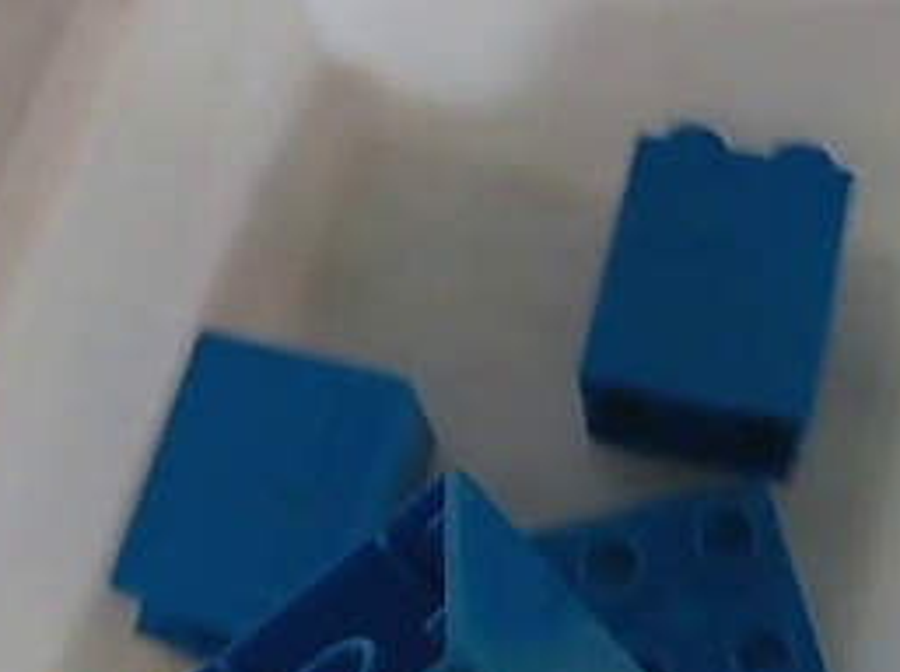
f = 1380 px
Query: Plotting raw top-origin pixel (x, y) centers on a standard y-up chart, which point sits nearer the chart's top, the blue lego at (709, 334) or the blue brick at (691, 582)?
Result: the blue brick
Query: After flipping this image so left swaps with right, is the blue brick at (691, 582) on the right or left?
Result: left
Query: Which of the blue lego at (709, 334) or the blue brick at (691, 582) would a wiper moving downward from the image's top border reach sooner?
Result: the blue lego
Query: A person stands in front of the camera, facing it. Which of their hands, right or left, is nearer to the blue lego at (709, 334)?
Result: left
